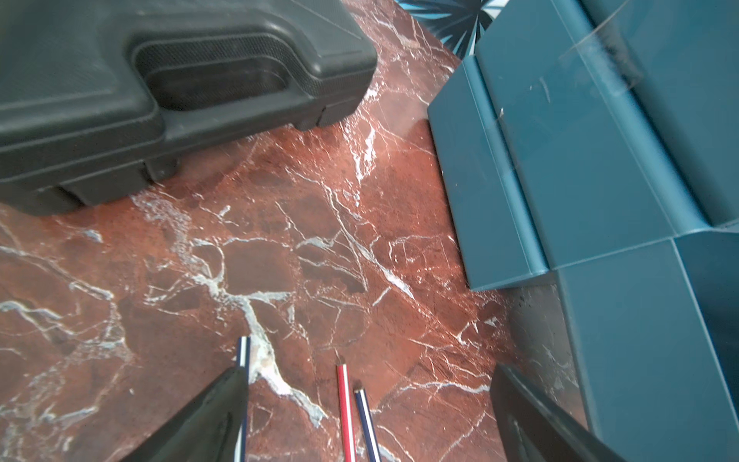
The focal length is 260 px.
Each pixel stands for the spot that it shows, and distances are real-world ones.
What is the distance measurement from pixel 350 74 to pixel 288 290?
15.5cm

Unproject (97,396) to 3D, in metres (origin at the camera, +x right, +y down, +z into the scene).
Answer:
(-0.130, 0.075, 0.124)

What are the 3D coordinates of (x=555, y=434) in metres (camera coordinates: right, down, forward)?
(0.046, 0.047, 0.064)

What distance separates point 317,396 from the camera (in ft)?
0.536

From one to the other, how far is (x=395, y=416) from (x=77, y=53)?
24.9 cm

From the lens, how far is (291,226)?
0.194 m

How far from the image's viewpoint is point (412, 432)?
0.180 meters

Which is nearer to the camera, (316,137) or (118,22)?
(118,22)

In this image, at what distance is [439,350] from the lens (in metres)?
0.211

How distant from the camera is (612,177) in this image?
0.484 feet

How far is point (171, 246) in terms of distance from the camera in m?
0.158

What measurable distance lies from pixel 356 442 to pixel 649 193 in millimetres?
212

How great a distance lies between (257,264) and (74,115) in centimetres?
10.6

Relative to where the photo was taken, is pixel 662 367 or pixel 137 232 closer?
pixel 662 367

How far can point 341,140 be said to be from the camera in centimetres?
24.4

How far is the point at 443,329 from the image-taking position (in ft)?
0.720

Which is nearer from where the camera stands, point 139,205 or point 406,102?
point 139,205

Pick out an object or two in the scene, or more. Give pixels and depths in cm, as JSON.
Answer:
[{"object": "dark striped pencil", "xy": [366, 420], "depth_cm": 16.7}, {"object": "loose red pencil", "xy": [345, 404], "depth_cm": 16.5}]
